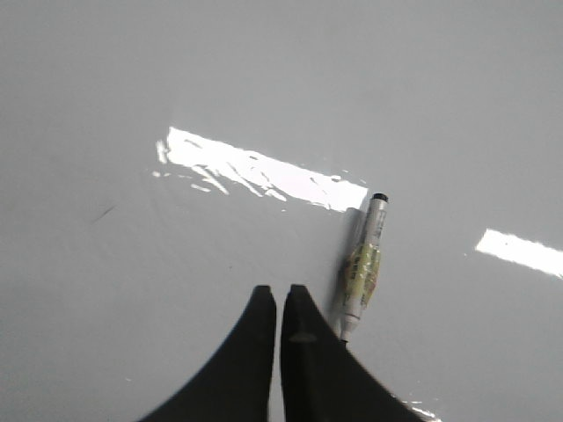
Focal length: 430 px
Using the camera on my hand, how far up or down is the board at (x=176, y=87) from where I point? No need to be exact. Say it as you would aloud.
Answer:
three centimetres up
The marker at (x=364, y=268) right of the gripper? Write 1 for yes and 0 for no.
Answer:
1
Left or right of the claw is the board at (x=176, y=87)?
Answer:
left
